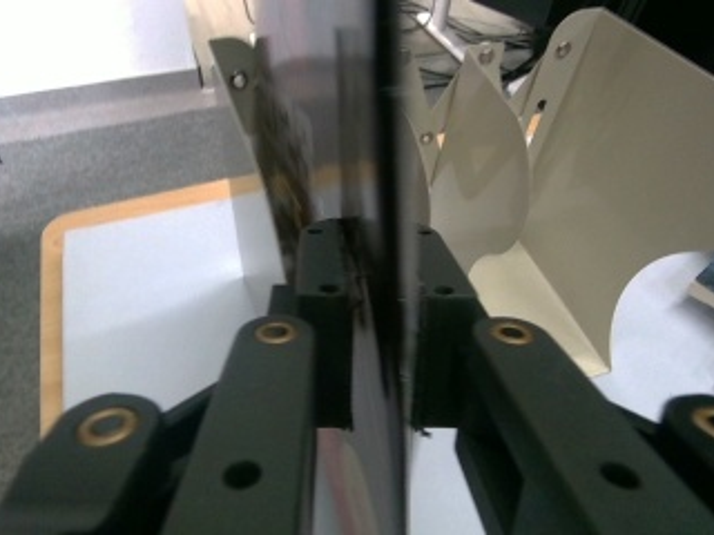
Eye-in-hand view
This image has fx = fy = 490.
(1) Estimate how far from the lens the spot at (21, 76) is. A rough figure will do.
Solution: 1.4 m
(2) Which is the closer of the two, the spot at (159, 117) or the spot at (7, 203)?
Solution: the spot at (7, 203)
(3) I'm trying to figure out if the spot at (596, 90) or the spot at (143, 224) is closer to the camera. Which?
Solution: the spot at (596, 90)
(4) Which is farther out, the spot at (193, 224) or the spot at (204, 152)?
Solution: the spot at (204, 152)
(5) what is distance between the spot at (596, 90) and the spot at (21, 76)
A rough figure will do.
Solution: 1.7 m
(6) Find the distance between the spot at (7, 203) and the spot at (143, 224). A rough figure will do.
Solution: 1.2 m
